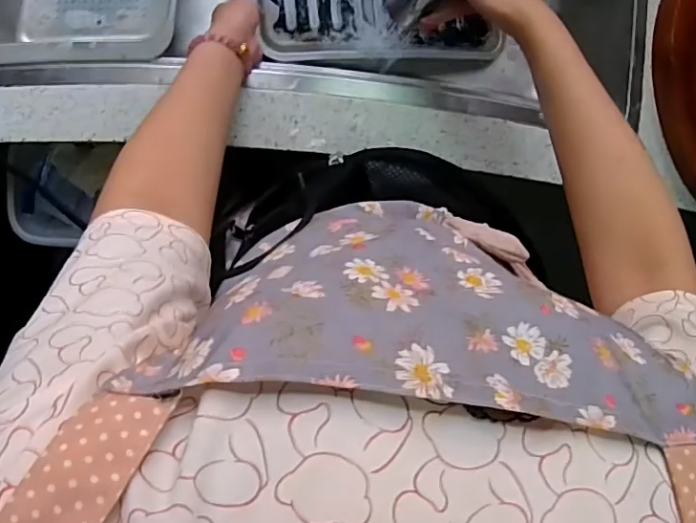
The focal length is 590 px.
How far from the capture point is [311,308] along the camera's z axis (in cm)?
21.4

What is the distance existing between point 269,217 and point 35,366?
0.27 metres

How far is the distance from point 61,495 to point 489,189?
477 millimetres

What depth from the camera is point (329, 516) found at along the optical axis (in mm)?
171

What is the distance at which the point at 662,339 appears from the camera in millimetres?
308

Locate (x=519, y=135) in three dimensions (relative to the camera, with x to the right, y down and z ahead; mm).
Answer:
(183, -136, 600)

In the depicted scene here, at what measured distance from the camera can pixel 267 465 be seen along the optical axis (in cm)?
17.8

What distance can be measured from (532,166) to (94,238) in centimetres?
46.6

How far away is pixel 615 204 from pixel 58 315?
1.129 feet

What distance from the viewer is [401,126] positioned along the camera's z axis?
0.59 metres

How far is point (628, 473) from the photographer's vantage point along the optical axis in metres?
0.19

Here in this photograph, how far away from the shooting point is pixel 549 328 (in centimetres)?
22.9

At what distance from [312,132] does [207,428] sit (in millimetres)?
438

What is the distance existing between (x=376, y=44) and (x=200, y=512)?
65.4cm

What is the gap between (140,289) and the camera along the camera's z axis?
0.898ft

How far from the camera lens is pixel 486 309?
0.768 feet

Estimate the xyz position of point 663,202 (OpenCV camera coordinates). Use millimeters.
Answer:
(219, -45, 364)

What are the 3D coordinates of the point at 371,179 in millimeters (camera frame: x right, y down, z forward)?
(22, -75, 530)
